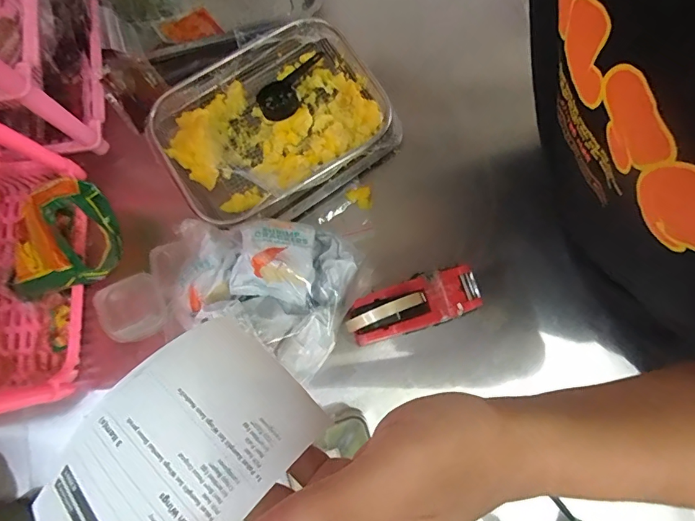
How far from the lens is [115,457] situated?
19.2cm

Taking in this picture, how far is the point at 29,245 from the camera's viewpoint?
56.2cm

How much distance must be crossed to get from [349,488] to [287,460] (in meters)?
0.06

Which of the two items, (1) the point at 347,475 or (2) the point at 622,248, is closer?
(1) the point at 347,475

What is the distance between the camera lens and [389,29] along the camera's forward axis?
2.463 feet

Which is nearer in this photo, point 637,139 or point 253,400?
point 253,400

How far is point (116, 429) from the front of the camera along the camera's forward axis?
196 millimetres

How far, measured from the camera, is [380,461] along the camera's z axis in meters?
0.15

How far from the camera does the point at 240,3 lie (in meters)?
0.67

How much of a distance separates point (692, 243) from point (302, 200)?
46.0cm

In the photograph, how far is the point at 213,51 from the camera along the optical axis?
26.37 inches

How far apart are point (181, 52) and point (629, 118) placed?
2.011 ft

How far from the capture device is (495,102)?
777mm

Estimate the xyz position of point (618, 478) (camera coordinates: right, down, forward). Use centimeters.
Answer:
(11.7, 9.4, 19.6)

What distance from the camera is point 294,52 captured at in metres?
0.64

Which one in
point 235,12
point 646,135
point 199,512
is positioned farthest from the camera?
point 235,12

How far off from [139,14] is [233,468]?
79.1 cm

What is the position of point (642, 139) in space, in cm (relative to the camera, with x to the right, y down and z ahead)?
(16.2, -6.7, 23.9)

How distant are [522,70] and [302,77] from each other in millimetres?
407

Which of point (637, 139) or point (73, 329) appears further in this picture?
point (73, 329)

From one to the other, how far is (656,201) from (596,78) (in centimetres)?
8.4

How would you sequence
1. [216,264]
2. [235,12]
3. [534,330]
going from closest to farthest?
[216,264]
[534,330]
[235,12]

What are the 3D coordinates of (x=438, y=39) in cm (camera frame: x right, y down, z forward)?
(16.0, -39.2, 77.1)
